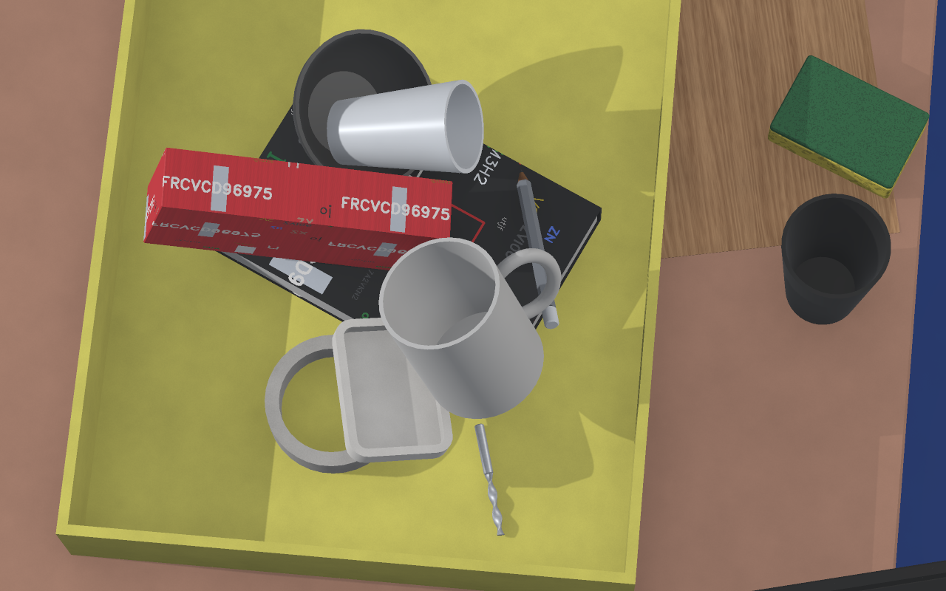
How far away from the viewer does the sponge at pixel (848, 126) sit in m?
2.27 metres

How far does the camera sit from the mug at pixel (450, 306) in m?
2.19 metres

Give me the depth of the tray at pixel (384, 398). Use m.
2.20 metres

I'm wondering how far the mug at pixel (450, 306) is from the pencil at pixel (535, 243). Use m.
0.08 metres

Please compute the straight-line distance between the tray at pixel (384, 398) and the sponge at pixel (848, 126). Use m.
0.39 metres

